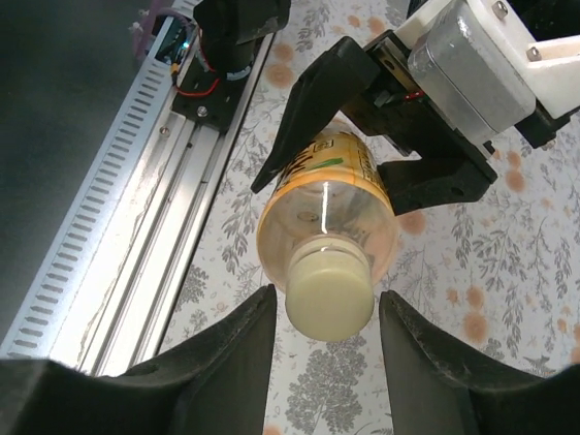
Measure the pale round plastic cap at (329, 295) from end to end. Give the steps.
Actual size ≈ 3.4 cm
Edge pixels: (329, 240), (329, 340)
Size in the image = 340 − 240 = 100 px
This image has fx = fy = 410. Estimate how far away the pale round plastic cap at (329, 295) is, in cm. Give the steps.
Depth = focal length × actual size / size in the image = 410 × 3.4 / 100 = 13.9 cm
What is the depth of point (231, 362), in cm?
8.7
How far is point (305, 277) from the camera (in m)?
0.129
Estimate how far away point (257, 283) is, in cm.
46.7
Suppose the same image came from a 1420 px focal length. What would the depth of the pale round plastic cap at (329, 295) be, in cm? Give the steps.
Depth = focal length × actual size / size in the image = 1420 × 3.4 / 100 = 48.3 cm
